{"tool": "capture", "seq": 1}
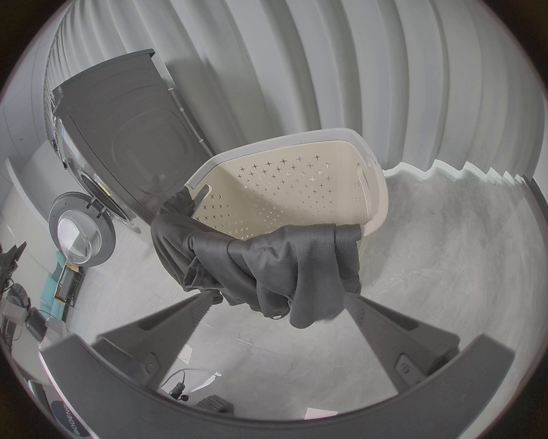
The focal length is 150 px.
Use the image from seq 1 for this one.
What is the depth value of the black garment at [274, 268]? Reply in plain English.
Its depth is about 16.5 centimetres.

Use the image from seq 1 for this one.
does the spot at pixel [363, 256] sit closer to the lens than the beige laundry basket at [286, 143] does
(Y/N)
N.

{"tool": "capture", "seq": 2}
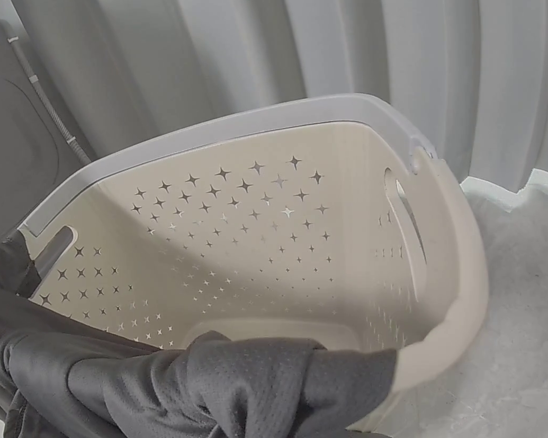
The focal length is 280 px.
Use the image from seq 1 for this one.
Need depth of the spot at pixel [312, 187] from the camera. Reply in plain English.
The spot at pixel [312, 187] sits about 38.4 centimetres away.

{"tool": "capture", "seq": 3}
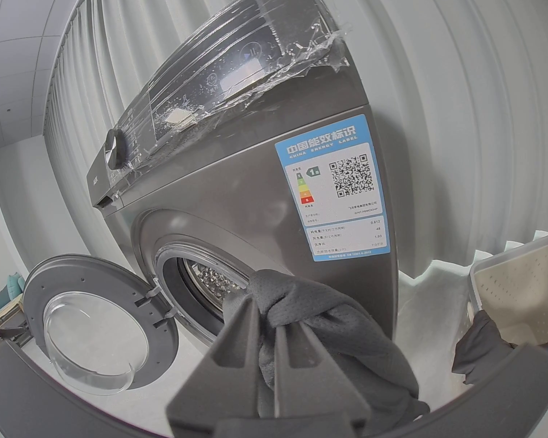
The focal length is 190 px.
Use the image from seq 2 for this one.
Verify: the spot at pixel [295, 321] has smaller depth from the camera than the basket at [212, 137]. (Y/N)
N.

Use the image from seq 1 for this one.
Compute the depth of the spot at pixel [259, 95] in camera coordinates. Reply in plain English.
The depth is 53.4 centimetres.

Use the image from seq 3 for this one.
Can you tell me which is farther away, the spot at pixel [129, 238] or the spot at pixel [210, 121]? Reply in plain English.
The spot at pixel [129, 238] is further away.

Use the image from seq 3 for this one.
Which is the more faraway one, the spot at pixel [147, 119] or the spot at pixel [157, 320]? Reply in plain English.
The spot at pixel [157, 320] is farther.

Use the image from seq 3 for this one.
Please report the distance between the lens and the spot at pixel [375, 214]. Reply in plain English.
It's about 13.5 centimetres away.

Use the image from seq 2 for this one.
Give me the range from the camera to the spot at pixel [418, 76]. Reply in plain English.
Approximately 52.6 centimetres.

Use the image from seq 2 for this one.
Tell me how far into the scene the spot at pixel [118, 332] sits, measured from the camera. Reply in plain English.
About 34.5 centimetres from the camera.

